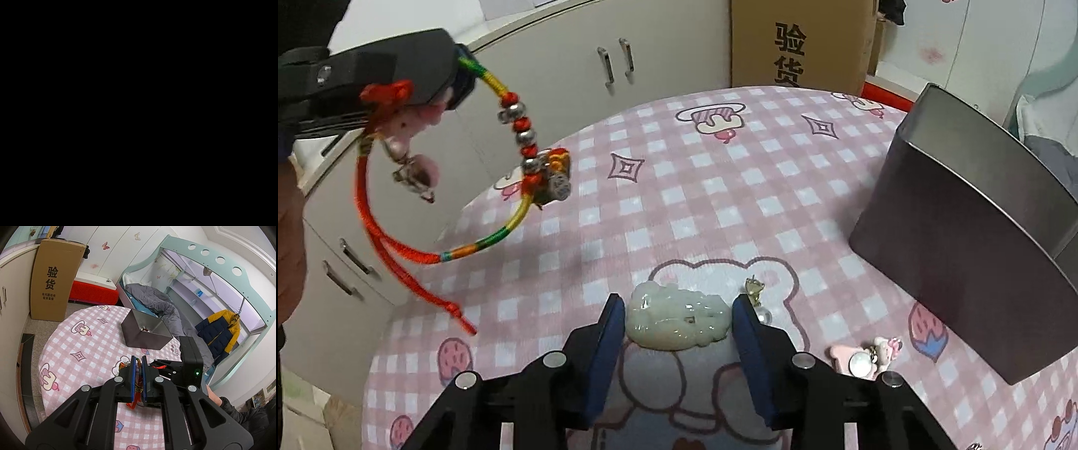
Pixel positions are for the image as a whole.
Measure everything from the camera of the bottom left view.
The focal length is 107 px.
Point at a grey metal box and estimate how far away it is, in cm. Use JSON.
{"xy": [146, 334], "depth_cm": 27.3}
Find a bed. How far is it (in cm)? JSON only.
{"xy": [155, 302], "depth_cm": 140.0}
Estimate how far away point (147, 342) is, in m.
0.30
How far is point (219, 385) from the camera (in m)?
0.63
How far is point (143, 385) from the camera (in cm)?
7.6
